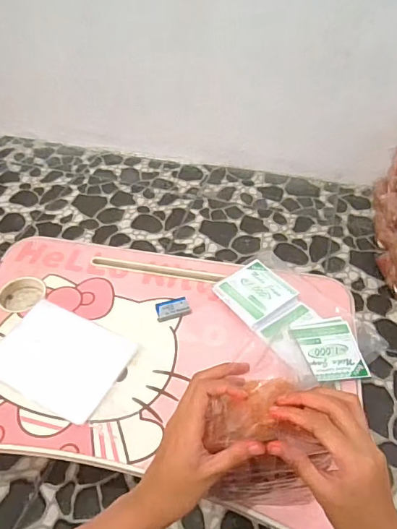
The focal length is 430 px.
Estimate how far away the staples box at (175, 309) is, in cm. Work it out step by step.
Edges: (156, 313), (189, 304)
Actual size ≈ 5.3 cm
Size in the image = √((189 - 156)² + (313 - 304)²) = 34 px
Depth = focal length × actual size / size in the image = 430 × 5.3 / 34 = 67.0 cm
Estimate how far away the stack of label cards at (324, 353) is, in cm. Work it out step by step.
Edges: (290, 327), (371, 376)
Actual size ≈ 13.4 cm
Size in the image = √((371 - 290)² + (376 - 327)²) = 95 px
Depth = focal length × actual size / size in the image = 430 × 13.4 / 95 = 60.7 cm
